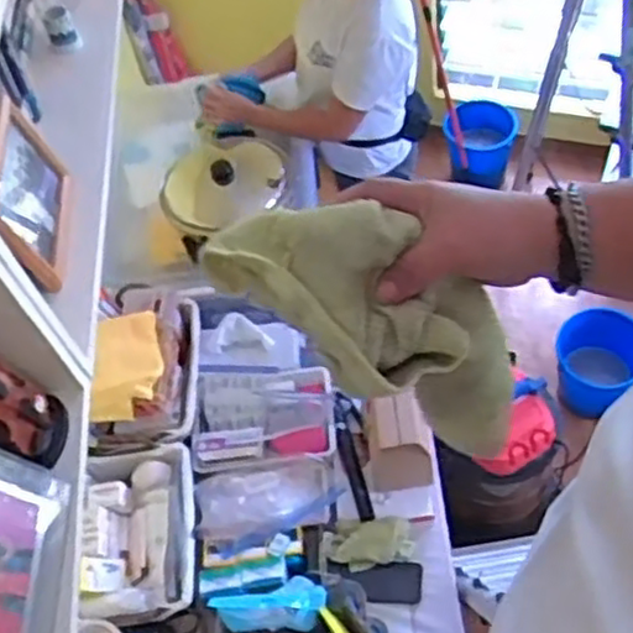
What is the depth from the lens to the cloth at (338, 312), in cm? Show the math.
Edges: (230, 225), (500, 449)
Actual size across the view ≈ 20.5 cm
Size in the image = √((500 − 230)² + (449 − 225)²) = 351 px
Focal length ≈ 840 px
Distance = focal length × actual size / size in the image = 840 × 20.5 / 351 = 49.1 cm
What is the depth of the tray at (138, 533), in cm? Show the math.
Edges: (144, 450), (137, 624)
Actual size across the view ≈ 32.8 cm
Size in the image = √((144 − 137)² + (624 − 450)²) = 174 px
Distance = focal length × actual size / size in the image = 840 × 32.8 / 174 = 158.3 cm
